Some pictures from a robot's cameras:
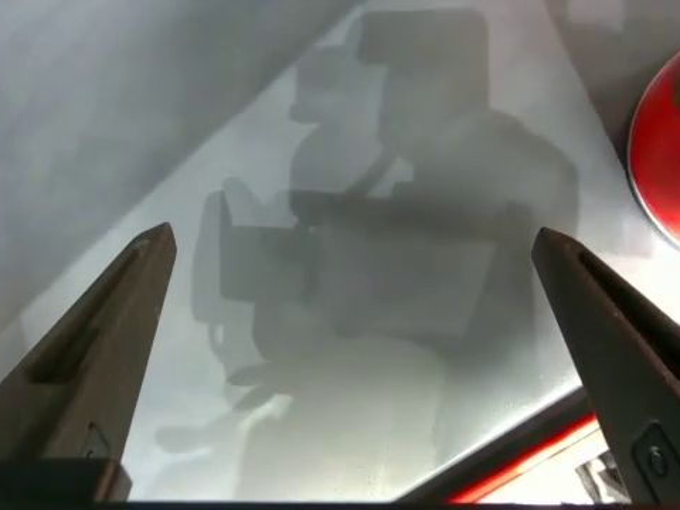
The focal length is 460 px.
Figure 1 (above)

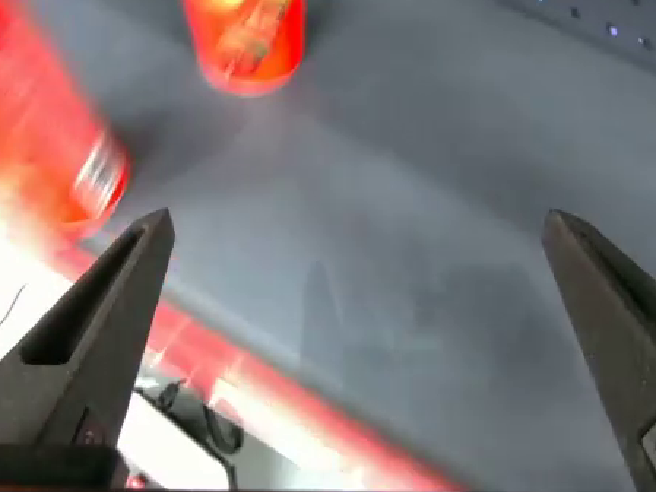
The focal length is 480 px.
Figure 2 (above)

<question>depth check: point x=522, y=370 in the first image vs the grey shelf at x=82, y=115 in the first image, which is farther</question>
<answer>Of point x=522, y=370 in the first image and the grey shelf at x=82, y=115 in the first image, the more distant from the viewpoint is the grey shelf at x=82, y=115 in the first image.</answer>
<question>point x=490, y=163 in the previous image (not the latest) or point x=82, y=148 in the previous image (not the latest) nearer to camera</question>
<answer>Of point x=490, y=163 in the previous image (not the latest) and point x=82, y=148 in the previous image (not the latest), the shallower in depth is point x=490, y=163 in the previous image (not the latest).</answer>
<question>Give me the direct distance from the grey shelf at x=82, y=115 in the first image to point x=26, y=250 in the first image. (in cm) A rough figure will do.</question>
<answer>The vector from the grey shelf at x=82, y=115 in the first image to point x=26, y=250 in the first image has a length of 6 cm.</answer>
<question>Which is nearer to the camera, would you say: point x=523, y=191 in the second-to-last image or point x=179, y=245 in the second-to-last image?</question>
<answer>When point x=523, y=191 in the second-to-last image and point x=179, y=245 in the second-to-last image are compared by distance to the camera, the closer is point x=523, y=191 in the second-to-last image.</answer>
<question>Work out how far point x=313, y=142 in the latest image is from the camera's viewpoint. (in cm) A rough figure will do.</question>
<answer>Measured from the camera, point x=313, y=142 in the latest image is 29 cm away.</answer>
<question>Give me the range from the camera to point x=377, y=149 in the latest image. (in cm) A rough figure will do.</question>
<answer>The estimated depth of point x=377, y=149 in the latest image from the camera is 29 cm.</answer>
